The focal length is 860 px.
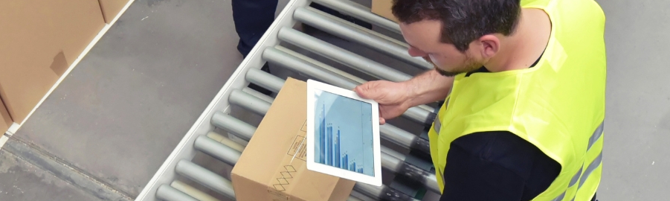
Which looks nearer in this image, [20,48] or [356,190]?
[356,190]

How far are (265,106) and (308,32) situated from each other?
97 cm

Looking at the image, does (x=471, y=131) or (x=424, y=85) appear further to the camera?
(x=424, y=85)

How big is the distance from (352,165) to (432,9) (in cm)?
73

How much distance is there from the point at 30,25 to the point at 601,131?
2.35 meters

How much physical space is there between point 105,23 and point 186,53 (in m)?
0.43

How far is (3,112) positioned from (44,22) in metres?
0.42

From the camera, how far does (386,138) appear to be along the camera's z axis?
299 centimetres

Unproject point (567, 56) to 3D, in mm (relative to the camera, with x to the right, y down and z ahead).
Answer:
(502, -95, 1904)

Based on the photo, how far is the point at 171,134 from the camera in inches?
144

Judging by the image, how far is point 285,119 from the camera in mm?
2646

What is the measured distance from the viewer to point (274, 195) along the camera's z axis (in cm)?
251

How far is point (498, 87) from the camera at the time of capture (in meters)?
1.83

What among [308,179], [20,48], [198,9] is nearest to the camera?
[308,179]

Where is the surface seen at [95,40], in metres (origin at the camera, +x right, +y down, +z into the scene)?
(-1.11, -0.28, 3.95)

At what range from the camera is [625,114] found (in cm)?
373

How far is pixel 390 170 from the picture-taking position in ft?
9.37

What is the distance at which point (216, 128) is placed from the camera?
120 inches

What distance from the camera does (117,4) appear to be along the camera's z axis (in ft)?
13.2

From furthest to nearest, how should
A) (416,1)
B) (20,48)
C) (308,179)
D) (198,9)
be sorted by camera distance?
(198,9), (20,48), (308,179), (416,1)

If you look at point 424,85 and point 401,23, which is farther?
point 424,85

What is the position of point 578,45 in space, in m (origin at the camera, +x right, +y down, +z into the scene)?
(0.54, -0.12, 1.95)

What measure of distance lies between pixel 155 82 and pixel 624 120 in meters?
2.03
